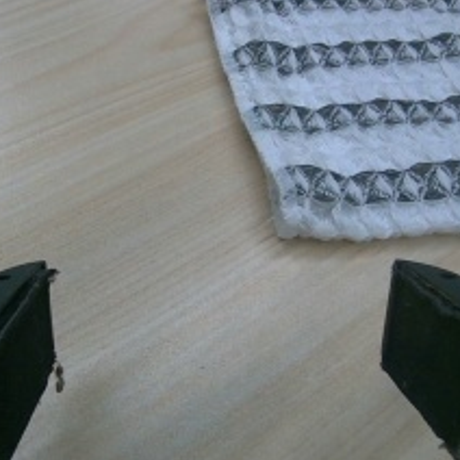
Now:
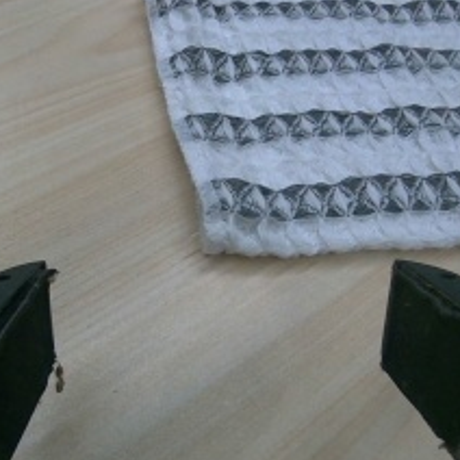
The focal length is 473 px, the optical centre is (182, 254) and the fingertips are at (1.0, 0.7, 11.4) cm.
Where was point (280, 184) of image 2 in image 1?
[349, 171]
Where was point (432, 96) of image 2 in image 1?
out of view
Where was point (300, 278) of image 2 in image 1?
[373, 261]
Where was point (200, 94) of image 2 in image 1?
[266, 86]
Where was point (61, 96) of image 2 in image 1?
[131, 90]
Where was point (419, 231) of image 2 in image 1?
out of view
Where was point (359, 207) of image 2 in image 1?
[429, 192]
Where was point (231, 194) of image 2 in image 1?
[305, 179]
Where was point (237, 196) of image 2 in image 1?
[311, 181]
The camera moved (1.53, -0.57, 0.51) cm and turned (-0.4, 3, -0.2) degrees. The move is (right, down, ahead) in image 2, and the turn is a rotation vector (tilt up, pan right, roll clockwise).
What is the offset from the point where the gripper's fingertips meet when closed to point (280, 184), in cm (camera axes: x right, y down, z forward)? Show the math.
Match in image 1: (349, 171)
Lens distortion: small
Corrected for the turn = (349, 171) rotated by (0.4, -3, 0.2) degrees = (322, 170)
Shift in x = 322 - 280 = 42 px
Pixels from centre = 322 - 182 = 140 px
Depth = (focal length · move right - pixels from centre · move ahead) / shift = (473 · 1.53 - 140 · 0.51) / 42 = (723.69 - 71.4) / 42 = 652.29 / 42 = 15.5 cm
Right of the camera = (x - centre x) · depth / focal length = (280 - 182) · 15.5 / 473 = 3.2 cm
Down from the camera = (y - centre y) · depth / focal length = (184 - 254) · 15.5 / 473 = -2.3 cm
Offset = (right, down, depth) - fingertips = (3.2, -2.3, 15.5) - (1.0, 0.7, 11.4) = (2.2, -3.0, 4.1) cm
If I closed now, would that point be between the fingertips? no
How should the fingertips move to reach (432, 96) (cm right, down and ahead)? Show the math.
Match in image 1: out of view, so can't triangulate
Depth by eye ≈ 18.6 cm
Right of the camera ≈ 10.0 cm
Down from the camera ≈ -6.3 cm
Offset = (right, down, depth) - fingertips = (10.0, -6.3, 18.6) - (1.0, 0.7, 11.4) = (9.0, -7.0, 7.2) cm
If I closed now, would that point be between the fingertips? no
